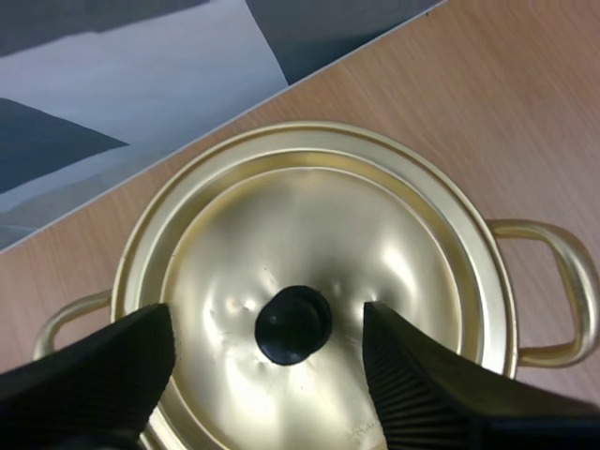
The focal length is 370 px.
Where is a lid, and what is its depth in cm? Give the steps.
Location: (325, 210)
Endpoints: (114, 286), (506, 286)
Span in the image = 506 − 114 = 392 px
Actual span ≈ 17.4 cm
Depth = focal length × actual span ÷ span in the image = 370 × 17.4 ÷ 392 = 16.4 cm
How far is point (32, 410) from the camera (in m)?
0.063
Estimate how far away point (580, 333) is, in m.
0.132
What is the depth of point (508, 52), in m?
0.222
